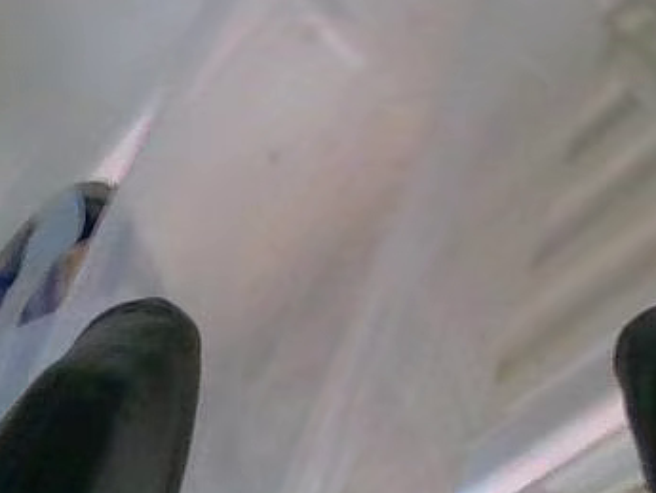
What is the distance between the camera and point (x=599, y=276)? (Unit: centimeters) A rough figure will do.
27 cm

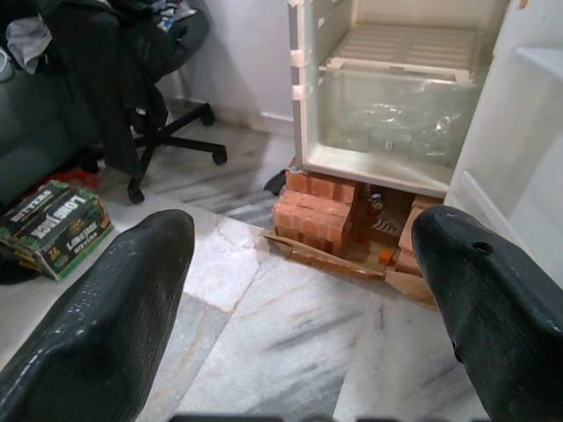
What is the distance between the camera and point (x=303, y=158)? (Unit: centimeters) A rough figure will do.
92 cm

